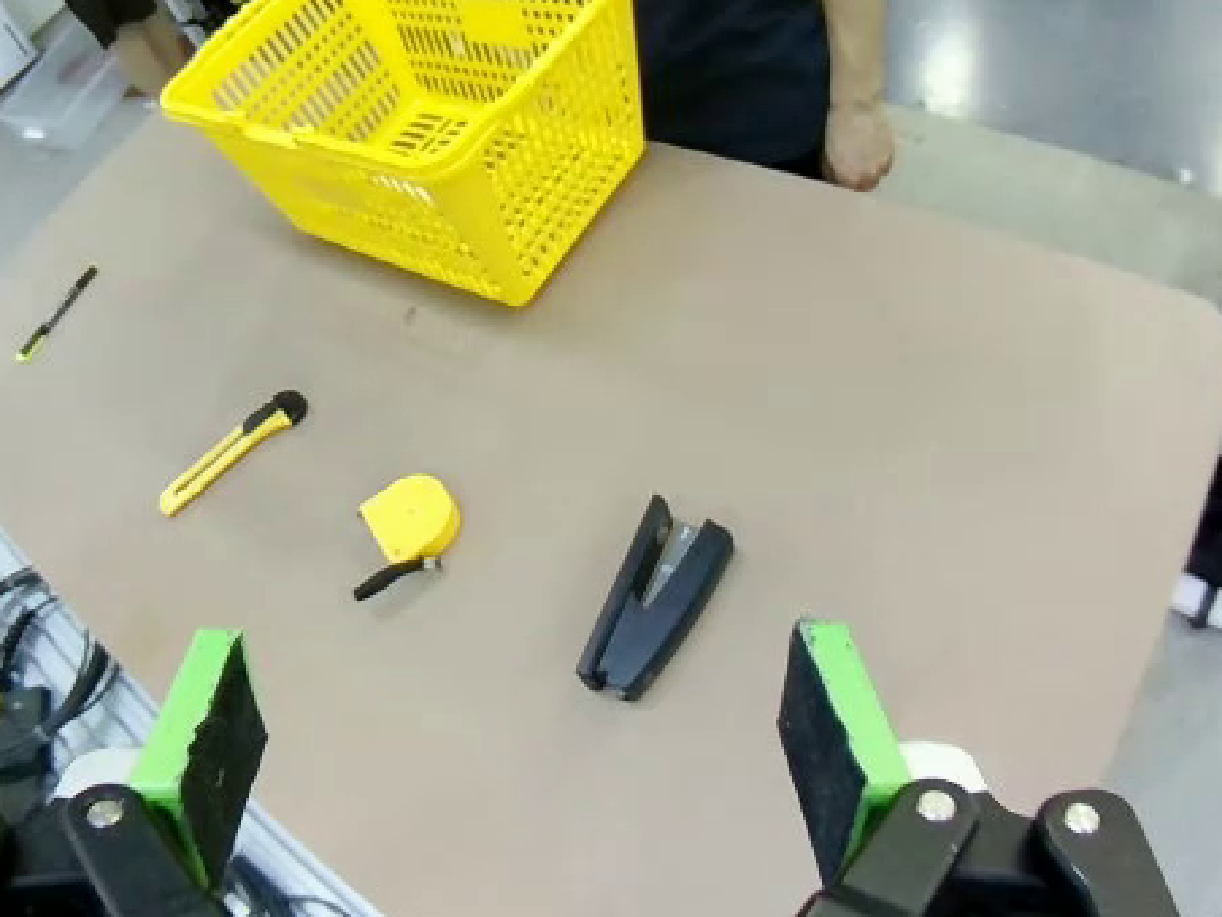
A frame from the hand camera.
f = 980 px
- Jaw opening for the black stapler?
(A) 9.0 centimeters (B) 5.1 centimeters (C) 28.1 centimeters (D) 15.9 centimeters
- (B)
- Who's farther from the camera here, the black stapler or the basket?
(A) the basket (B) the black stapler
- (A)
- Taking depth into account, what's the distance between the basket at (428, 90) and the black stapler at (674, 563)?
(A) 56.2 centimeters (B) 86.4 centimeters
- (A)
